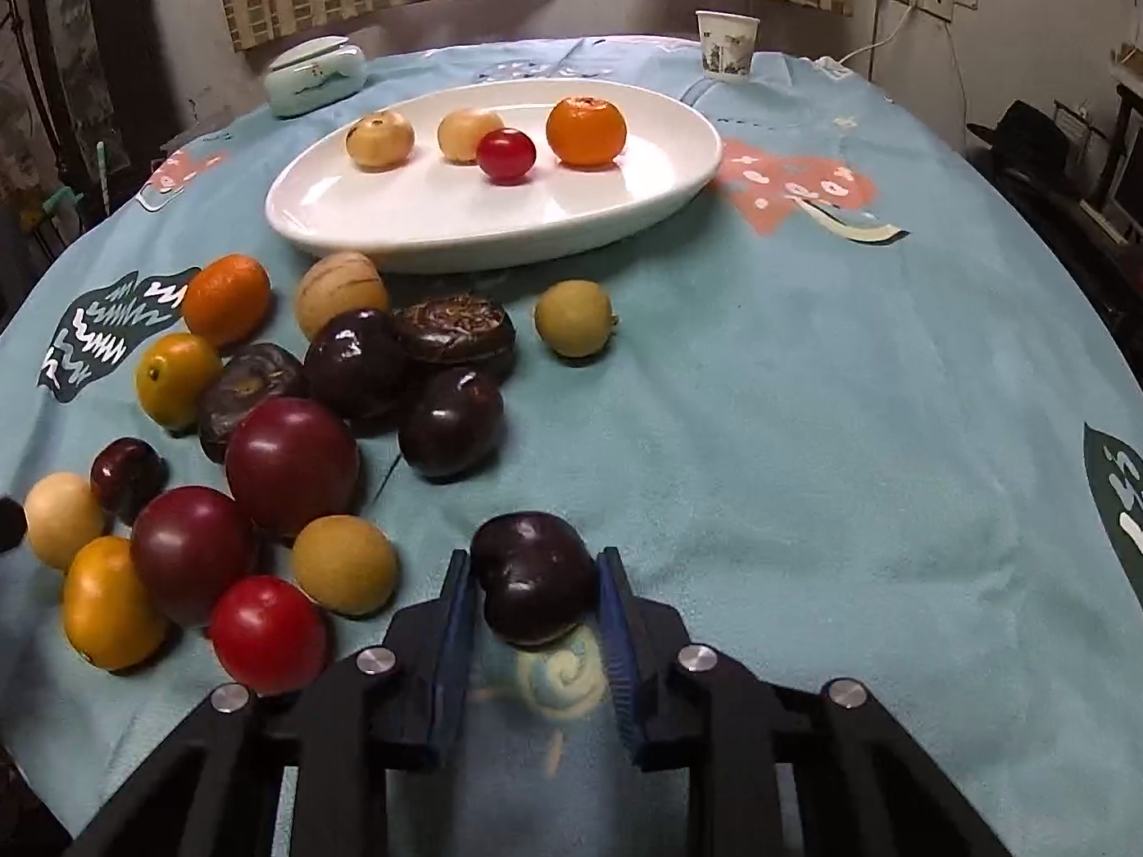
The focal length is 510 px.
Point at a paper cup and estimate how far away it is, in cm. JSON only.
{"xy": [726, 44], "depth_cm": 39.0}
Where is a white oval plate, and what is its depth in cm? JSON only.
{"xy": [398, 219], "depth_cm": 24.2}
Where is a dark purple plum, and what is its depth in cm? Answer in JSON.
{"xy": [533, 587], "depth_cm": 10.7}
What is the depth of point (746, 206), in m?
0.235
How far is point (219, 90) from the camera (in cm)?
106.8
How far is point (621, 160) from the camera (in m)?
0.264
